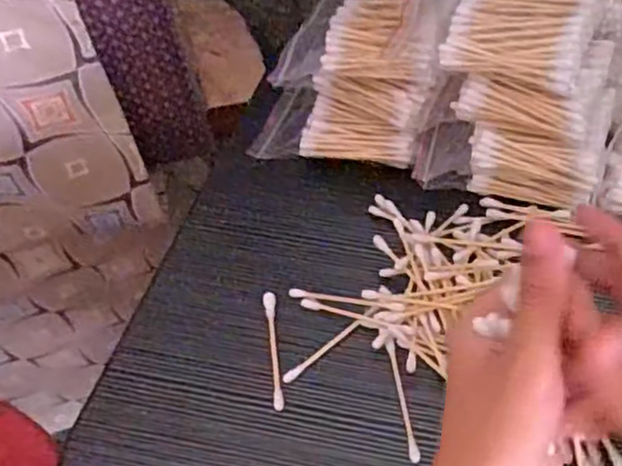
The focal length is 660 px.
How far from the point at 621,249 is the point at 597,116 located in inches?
5.00

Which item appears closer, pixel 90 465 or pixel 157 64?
pixel 90 465

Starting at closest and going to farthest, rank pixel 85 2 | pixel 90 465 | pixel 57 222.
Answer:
1. pixel 90 465
2. pixel 85 2
3. pixel 57 222

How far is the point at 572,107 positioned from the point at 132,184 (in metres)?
0.348

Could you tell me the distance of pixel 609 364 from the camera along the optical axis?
0.659 feet

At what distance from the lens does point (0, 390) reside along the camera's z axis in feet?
2.412

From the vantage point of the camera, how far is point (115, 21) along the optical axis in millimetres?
484

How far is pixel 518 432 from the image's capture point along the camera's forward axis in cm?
21.8

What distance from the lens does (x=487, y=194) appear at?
390 mm

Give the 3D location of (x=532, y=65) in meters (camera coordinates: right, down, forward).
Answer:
(0.113, -0.085, 0.327)

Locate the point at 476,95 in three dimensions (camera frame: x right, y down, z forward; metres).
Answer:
(0.090, -0.073, 0.350)

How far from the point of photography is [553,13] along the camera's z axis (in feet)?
1.079

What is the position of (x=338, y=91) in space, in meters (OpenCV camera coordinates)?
(0.020, -0.083, 0.411)

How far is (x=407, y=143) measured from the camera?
1.304 feet

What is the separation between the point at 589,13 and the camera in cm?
32.2

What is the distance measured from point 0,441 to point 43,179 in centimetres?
19.6

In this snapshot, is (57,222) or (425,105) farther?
(57,222)

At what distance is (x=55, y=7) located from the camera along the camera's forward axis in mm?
450

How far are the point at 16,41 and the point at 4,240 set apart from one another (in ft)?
0.612

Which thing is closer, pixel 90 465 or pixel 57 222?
pixel 90 465

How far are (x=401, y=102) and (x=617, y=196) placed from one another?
0.135 metres

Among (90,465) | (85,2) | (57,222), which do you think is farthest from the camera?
(57,222)

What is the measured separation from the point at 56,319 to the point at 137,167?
23.4 centimetres
